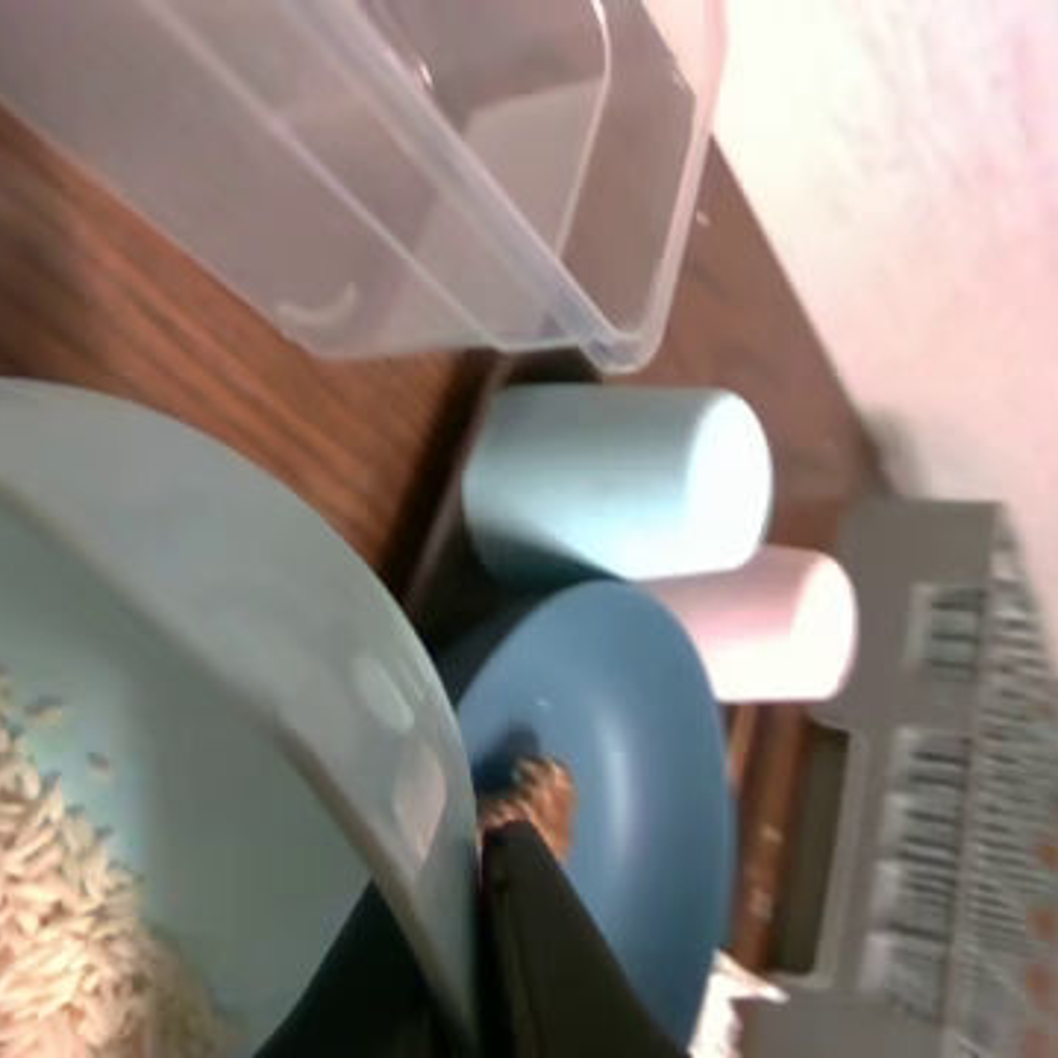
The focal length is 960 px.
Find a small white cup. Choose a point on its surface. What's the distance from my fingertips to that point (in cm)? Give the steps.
Where the fingertips would meet: at (458, 869), depth ≈ 9.5 cm
Small white cup: at (621, 474), depth ≈ 29.6 cm
Ahead = object depth − fingertip depth = 29.6 − 9.5 = 20.1 cm
Right of the fingertips ≈ 4.8 cm
Down from the fingertips ≈ -5.1 cm
Total distance = √(ahead² + right² + down²) = √(20.1² + 4.8² + (-5.1)²) = 21.3 cm
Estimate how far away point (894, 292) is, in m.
0.560
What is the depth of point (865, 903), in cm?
53.0
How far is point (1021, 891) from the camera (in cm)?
74.4
